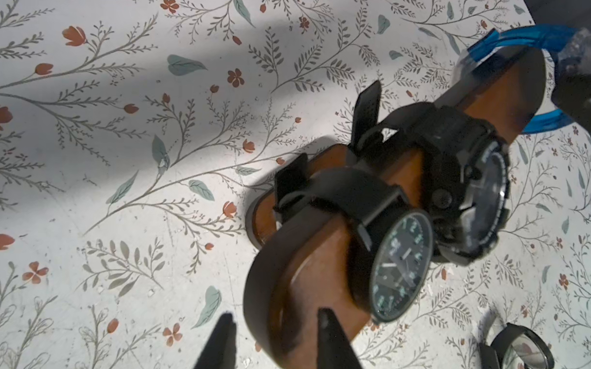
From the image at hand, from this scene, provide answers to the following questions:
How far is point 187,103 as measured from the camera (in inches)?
9.96

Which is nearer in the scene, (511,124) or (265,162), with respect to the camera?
(511,124)

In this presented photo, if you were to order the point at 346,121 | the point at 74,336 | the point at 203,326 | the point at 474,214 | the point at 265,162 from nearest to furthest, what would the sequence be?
the point at 474,214 → the point at 74,336 → the point at 203,326 → the point at 265,162 → the point at 346,121

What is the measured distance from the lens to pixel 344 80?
0.342m

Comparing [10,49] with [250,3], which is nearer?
[10,49]

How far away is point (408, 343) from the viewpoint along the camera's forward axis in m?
0.321

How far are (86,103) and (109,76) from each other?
0.026 metres

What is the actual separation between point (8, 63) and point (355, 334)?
0.257 meters

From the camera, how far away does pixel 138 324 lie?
0.216 metres

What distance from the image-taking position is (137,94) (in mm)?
235

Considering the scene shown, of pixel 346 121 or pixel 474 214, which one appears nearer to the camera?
pixel 474 214

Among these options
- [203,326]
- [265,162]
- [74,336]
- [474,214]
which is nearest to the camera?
[474,214]

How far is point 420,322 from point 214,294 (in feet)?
0.663

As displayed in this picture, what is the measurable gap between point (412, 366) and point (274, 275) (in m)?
0.276

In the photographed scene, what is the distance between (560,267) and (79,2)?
60.2 centimetres

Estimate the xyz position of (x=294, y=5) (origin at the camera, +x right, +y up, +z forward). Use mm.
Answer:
(-2, 177, 326)

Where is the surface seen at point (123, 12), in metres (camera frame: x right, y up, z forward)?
(-0.139, 0.129, 0.238)

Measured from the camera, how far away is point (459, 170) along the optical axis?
128 millimetres

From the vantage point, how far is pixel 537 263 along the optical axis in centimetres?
44.0

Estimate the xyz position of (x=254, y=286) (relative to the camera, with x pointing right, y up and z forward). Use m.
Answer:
(-0.013, -0.028, 0.100)

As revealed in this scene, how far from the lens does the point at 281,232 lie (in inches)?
4.26

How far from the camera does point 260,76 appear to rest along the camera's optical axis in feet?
0.956

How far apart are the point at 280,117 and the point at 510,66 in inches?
6.79
